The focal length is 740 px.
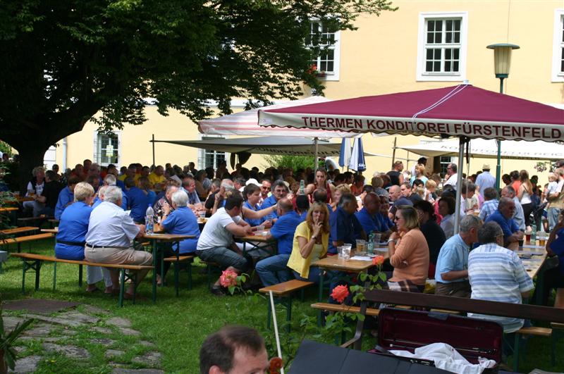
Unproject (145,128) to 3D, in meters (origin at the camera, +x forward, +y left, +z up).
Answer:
(30.59, 5.61, 2.41)

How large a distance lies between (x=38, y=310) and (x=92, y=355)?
1927 mm

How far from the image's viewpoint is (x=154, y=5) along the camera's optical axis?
13695mm

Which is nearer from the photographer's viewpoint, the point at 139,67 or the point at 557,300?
the point at 557,300

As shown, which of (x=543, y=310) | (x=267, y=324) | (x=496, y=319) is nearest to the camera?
(x=543, y=310)

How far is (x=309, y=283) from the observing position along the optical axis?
8.22m

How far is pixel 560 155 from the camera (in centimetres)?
1647

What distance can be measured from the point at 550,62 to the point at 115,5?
16.9 metres

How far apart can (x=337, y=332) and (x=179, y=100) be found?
1132cm

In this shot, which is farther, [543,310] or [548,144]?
[548,144]

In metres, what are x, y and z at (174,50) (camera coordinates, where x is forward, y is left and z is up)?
(14.64, 2.12, 2.69)

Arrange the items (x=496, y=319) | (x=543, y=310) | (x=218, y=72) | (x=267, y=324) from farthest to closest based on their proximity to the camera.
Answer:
(x=218, y=72)
(x=267, y=324)
(x=496, y=319)
(x=543, y=310)

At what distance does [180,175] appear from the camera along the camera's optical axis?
17.6 m

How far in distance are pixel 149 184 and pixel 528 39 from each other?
659 inches

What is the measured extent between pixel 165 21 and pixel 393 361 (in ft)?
34.8

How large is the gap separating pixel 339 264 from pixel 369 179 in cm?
2015

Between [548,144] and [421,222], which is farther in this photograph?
[548,144]

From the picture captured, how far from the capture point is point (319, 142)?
62.1ft

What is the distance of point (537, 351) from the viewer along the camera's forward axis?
24.1 ft

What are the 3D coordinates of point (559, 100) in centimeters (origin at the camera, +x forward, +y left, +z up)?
(2497, -931, 291)

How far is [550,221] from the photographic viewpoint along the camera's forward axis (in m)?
15.9

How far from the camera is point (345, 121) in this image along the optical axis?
7.23m

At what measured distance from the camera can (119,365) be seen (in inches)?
248
